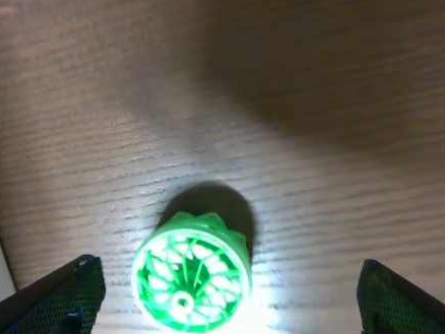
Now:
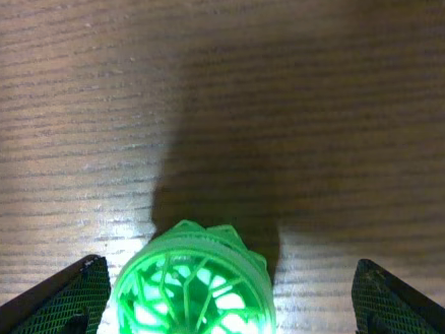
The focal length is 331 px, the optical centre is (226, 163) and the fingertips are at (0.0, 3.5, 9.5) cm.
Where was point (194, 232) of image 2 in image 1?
[187, 220]
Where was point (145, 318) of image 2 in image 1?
[157, 284]
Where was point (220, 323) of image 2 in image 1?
[211, 283]
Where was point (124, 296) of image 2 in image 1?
[140, 271]
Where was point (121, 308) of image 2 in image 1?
[139, 279]
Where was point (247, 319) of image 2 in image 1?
[231, 279]
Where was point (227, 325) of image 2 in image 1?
[216, 284]
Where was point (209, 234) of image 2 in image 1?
[199, 220]
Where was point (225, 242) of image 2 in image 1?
[210, 225]
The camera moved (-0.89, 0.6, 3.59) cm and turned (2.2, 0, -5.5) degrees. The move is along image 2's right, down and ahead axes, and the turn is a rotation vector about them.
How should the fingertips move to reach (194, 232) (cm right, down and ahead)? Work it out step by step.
In image 1: (187, 220)
Lens distortion: small
Without the rotation = (187, 220) rotated by (-2.2, 0, 5.5) degrees = (181, 229)
Shift in x = 181 - 194 = -13 px
Pixels from centre = 181 - 226 = -45 px
Depth = (focal length * move right - pixels from centre * move ahead) / shift = (331 * (-0.89) - (-45) * 3.59) / (-13) = (-294.59 - (-161.55)) / (-13) = -133.04 / (-13) = 10.2 cm
Right of the camera = (x - centre x) * depth / focal length = (194 - 226) * 10.2 / 331 = -1.0 cm
Down from the camera = (y - centre y) * depth / focal length = (232 - 163) * 10.2 / 331 = 2.1 cm
From the fingertips = (right, down, depth) - fingertips = (-1.0, 2.1, 10.2) - (0.0, 3.5, 9.5) = (-1.0, -1.4, 0.7) cm
Between the fingers? maybe
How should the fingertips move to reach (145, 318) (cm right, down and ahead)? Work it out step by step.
In image 1: (157, 284)
Lens distortion: small
Without the rotation = (157, 284) rotated by (-2.2, 0, 5.5) degrees = (144, 291)
Shift in y = 291 - 318 = -27 px
Pixels from centre = 291 - 163 = 128 px
Depth = (focal length * move down - pixels from centre * move ahead) / shift = (331 * 0.6 - 128 * 3.59) / (-27) = (198.6 - 459.52) / (-27) = -260.92 / (-27) = 9.7 cm
Right of the camera = (x - centre x) * depth / focal length = (145 - 226) * 9.7 / 331 = -2.4 cm
Down from the camera = (y - centre y) * depth / focal length = (318 - 163) * 9.7 / 331 = 4.5 cm
From the fingertips = (right, down, depth) - fingertips = (-2.4, 4.5, 9.7) - (0.0, 3.5, 9.5) = (-2.4, 1.0, 0.2) cm
Between the fingers? maybe
